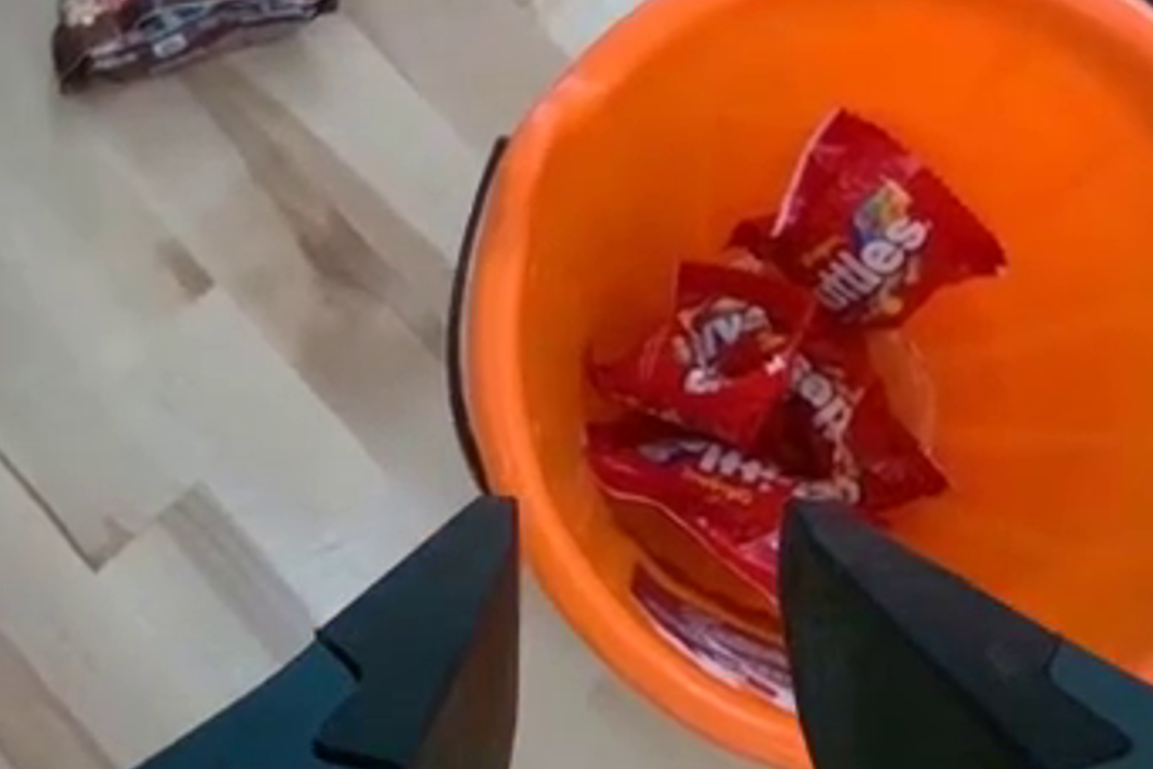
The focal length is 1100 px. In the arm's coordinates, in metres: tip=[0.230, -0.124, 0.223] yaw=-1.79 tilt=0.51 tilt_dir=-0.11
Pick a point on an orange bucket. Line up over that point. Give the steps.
Orange bucket: at (1120, 183)
Spot straight below the gripper: (657, 548)
Offset right in the image: about 0.103 m
Offset up in the image: about 0.080 m
Image right, in the arm's axes = (cos(yaw), sin(yaw)) = (cos(-1.79), sin(-1.79)) = (-0.217, -0.976)
Image up, in the arm's axes = (-sin(yaw), cos(yaw)) = (0.976, -0.217)
Move = offset right * image right + offset up * image up = 0.103 * (-0.217, -0.976) + 0.080 * (0.976, -0.217) = (0.056, -0.118) m
Goal = tip + move = (0.230, -0.124) + (0.056, -0.118) = (0.286, -0.242) m
Distance to move = sqrt(0.056^2 + (-0.118)^2) = 0.131 m
Already lined up (within 0.02 m)? 0.131 >= 0.02, so no
